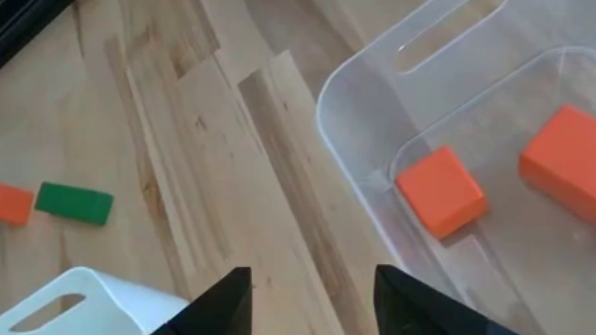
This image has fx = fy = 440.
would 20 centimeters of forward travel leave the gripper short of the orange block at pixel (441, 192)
no
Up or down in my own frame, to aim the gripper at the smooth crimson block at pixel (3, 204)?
down
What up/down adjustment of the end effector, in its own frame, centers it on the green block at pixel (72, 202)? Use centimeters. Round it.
down by 6 centimeters
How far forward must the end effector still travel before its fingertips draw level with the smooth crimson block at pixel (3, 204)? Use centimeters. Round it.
26 centimeters
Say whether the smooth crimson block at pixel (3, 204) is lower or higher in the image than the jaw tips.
higher
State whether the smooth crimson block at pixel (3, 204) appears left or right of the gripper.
left
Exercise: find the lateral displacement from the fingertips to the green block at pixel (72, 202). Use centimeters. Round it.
left by 17 centimeters
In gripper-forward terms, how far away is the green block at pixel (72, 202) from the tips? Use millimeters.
237 millimeters
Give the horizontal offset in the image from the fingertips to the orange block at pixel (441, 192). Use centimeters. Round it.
right by 7 centimeters
